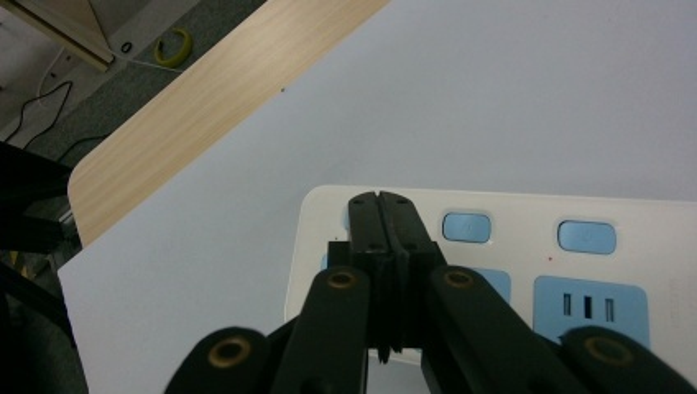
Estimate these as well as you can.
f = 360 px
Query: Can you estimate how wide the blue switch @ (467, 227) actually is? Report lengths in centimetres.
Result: Approximately 1.2 centimetres.
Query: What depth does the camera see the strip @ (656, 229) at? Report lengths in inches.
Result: Around 4.8 inches.
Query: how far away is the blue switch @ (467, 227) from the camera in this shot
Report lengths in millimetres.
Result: 142 millimetres from the camera.
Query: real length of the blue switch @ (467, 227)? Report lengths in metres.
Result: About 0.018 metres.
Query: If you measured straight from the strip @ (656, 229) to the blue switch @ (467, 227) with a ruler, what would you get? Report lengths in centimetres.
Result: Roughly 6.3 centimetres.
